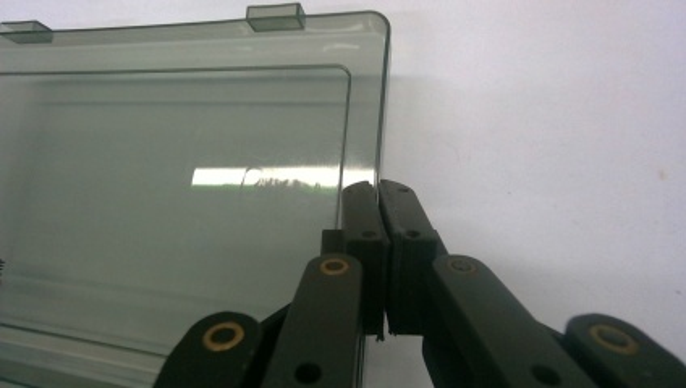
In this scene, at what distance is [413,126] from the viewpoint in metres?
0.144

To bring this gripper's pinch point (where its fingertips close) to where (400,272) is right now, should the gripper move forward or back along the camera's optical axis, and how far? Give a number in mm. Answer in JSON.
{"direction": "back", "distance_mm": 36}

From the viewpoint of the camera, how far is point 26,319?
6.50 inches

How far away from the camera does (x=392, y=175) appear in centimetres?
14.1

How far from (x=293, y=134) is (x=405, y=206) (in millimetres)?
73

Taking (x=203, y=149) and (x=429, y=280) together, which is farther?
(x=203, y=149)

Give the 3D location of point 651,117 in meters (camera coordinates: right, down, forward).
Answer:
(0.111, -0.028, 0.126)

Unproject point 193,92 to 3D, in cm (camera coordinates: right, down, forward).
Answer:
(-7.2, -4.8, 16.8)

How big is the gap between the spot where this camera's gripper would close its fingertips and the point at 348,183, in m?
0.024

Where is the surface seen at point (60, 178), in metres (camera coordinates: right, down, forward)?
(-0.143, -0.008, 0.177)

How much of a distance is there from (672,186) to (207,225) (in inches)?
6.88

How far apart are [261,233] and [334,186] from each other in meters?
0.035

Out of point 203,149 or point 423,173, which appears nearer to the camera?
point 423,173

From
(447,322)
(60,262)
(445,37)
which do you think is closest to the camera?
(447,322)

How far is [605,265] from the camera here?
0.397ft

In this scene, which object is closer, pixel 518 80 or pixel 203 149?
pixel 518 80

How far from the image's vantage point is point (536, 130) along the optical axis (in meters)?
0.133

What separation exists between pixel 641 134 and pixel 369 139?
0.098 metres

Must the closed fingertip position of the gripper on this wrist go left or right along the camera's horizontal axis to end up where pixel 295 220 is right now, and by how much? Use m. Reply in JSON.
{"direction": "left", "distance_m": 0.027}

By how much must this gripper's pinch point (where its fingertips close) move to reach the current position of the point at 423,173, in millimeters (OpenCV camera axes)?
(23, -14, 27)

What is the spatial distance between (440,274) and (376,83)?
0.101 m

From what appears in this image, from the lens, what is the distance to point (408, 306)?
78 millimetres

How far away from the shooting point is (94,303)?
0.519 ft

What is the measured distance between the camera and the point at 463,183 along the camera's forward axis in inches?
5.34

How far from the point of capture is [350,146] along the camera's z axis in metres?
0.138

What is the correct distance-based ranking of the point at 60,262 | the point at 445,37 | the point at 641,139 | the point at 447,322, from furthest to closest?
the point at 60,262 → the point at 445,37 → the point at 641,139 → the point at 447,322

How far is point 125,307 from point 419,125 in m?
0.148
